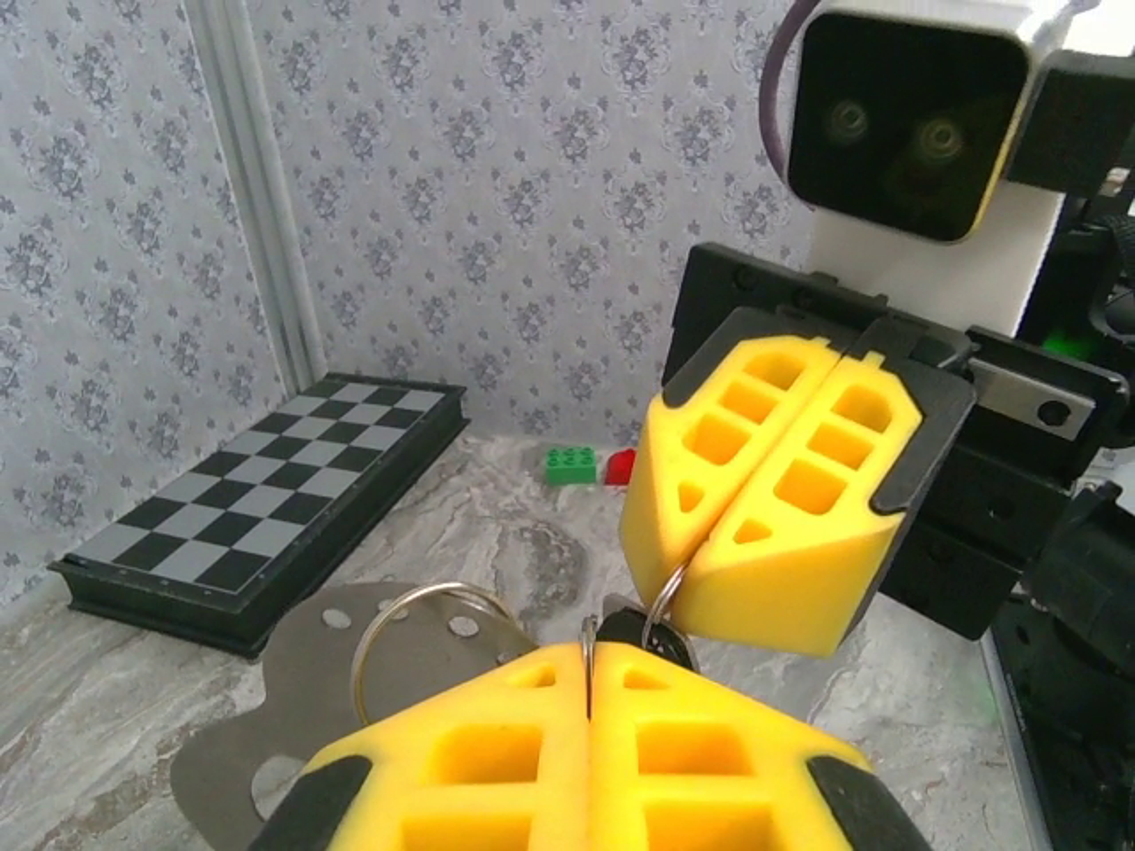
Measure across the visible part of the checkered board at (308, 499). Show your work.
Physical size ≈ 35.8 cm
Opposite edges: (134, 621), (459, 395)
Size in pixels = √((459 − 134)² + (621 − 395)²) = 396 px
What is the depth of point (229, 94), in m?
0.711
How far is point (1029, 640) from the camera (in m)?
0.452
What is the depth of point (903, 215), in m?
0.142
